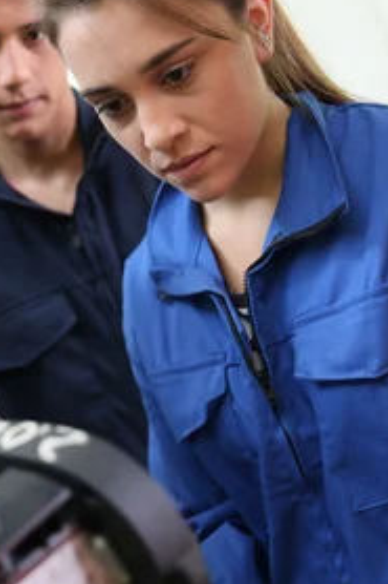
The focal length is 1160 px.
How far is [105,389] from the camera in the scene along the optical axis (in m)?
1.79

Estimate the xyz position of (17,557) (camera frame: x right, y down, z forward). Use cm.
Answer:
(-9, 14, 60)

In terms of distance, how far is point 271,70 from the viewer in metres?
1.20

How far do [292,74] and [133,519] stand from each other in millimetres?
713

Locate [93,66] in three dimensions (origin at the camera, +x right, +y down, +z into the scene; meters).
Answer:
(-0.09, -0.20, 1.06)

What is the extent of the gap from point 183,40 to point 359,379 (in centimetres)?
34

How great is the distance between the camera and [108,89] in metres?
1.06

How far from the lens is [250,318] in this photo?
43.9 inches

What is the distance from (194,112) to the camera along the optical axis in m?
1.06

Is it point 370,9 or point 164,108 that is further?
point 370,9

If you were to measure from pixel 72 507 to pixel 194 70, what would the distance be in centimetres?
55

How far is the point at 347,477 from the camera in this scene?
1.08 metres

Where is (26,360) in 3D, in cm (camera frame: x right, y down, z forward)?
(-26, 10, 176)

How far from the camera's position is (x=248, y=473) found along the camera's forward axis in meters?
1.17

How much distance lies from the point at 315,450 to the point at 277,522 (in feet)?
0.27

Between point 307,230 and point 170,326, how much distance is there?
7.5 inches

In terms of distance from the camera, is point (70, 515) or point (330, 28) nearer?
point (70, 515)

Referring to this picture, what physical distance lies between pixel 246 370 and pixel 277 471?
0.10 metres

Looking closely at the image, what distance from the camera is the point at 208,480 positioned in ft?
4.04

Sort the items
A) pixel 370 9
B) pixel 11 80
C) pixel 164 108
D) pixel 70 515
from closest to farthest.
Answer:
1. pixel 70 515
2. pixel 164 108
3. pixel 11 80
4. pixel 370 9

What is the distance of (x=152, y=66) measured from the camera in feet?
3.43

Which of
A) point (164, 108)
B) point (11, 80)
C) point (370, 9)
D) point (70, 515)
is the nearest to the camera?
point (70, 515)

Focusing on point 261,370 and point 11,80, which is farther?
point 11,80
